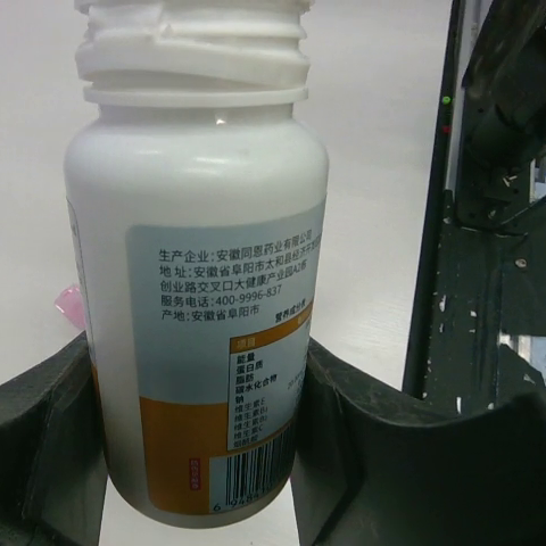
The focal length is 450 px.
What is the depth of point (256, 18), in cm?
6.5
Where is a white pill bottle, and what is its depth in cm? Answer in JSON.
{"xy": [196, 179], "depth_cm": 6.6}
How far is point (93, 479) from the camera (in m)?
0.108
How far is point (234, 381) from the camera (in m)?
0.081
